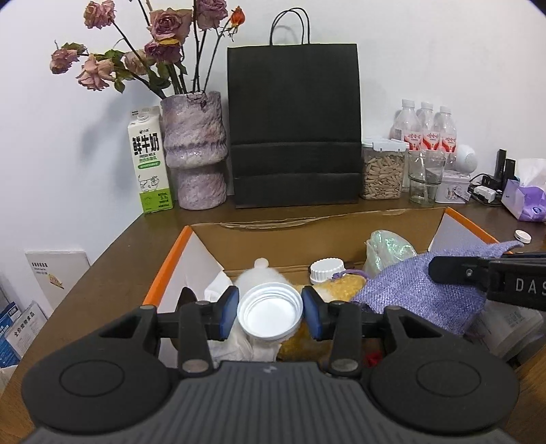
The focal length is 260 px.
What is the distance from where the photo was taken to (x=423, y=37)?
427 millimetres

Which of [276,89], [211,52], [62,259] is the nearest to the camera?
[276,89]

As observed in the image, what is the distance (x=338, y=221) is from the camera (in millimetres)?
280

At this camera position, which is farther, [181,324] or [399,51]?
[399,51]

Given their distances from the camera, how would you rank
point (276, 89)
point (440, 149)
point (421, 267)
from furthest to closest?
point (440, 149)
point (276, 89)
point (421, 267)

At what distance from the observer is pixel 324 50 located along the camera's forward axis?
385mm

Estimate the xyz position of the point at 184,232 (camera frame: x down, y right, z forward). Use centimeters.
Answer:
(0.4, -9.1, 25.6)

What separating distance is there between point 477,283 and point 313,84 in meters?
0.427

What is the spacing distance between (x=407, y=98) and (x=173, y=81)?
540 mm

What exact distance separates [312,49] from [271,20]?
0.547 feet

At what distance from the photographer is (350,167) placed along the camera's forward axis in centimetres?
47.7

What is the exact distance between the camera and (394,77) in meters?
0.489

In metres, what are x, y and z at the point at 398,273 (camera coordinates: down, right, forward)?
(0.033, 0.096, 0.172)

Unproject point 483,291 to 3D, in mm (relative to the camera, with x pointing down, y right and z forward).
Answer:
(40, 136, 117)

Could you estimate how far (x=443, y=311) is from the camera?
0.136 m

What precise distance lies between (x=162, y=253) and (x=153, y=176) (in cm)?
22.2

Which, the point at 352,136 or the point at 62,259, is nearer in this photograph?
the point at 352,136

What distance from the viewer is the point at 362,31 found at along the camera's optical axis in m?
0.442

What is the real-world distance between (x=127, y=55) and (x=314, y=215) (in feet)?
1.691

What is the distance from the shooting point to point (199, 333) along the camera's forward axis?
7.5 centimetres

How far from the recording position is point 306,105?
17.10 inches

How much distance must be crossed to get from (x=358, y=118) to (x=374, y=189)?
0.516ft

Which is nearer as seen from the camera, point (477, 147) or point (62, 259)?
point (477, 147)
